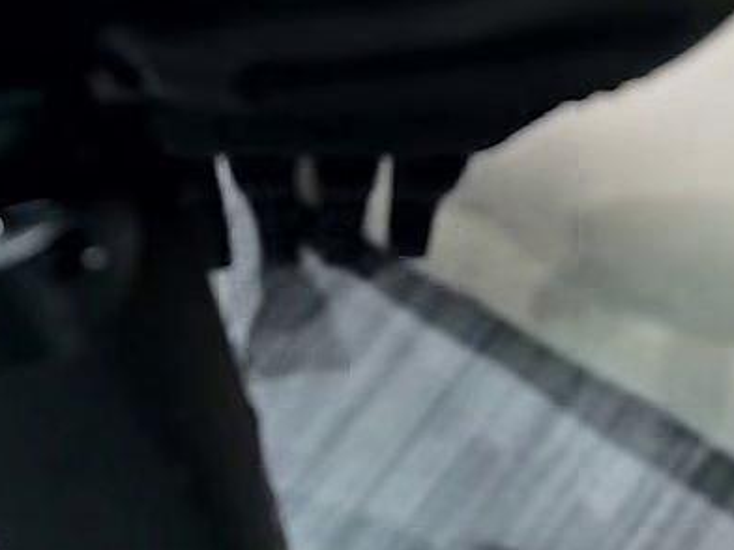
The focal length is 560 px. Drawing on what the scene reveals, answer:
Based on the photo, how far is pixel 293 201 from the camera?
11.5cm

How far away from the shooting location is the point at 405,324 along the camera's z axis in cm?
68.7

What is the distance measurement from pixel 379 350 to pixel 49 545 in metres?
0.616

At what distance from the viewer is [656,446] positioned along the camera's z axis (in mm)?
583

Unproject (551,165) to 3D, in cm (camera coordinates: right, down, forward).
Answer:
(9.3, -5.6, 29.3)

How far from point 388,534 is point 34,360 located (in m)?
0.605

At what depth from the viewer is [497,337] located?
65.4cm

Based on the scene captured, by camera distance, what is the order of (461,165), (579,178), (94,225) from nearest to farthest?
(94,225) < (461,165) < (579,178)

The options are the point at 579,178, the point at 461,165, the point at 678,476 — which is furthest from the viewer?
the point at 678,476

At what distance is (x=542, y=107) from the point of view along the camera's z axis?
6.3 centimetres

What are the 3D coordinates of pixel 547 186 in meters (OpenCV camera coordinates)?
(0.095, -0.047, 0.305)

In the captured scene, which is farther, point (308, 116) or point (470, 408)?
point (470, 408)

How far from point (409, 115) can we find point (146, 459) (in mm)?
52

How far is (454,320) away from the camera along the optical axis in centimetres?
67.3

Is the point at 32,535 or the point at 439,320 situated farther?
the point at 439,320

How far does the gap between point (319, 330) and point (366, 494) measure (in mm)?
205

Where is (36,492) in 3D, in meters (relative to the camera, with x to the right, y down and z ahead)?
(-0.041, 0.027, 0.067)

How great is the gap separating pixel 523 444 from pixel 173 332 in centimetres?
59.5

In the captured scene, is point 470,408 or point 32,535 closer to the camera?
point 32,535

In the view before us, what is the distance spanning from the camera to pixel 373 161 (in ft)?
0.358

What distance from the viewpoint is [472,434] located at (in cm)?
62.0

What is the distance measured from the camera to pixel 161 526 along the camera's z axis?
0.074m

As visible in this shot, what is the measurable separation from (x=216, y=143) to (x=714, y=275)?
277 mm
